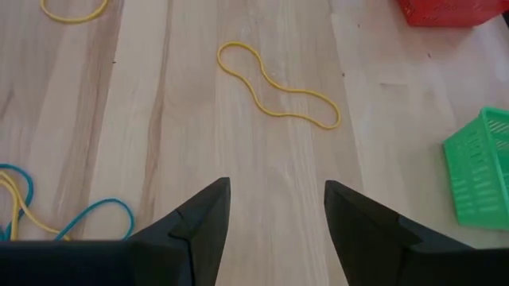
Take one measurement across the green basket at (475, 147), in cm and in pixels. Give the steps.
Physical size ≈ 9.9 cm
Edges: (476, 118), (476, 226)
Size in pixels = 226 - 118 = 108 px
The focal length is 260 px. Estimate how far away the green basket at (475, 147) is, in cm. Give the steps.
Distance = focal length × physical size / size in pixels = 260 × 9.9 / 108 = 23.8 cm
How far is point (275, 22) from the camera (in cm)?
29.7
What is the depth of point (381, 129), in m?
0.27
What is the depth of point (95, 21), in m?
0.25
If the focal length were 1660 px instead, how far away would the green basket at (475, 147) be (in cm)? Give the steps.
Distance = focal length × physical size / size in pixels = 1660 × 9.9 / 108 = 152.2 cm
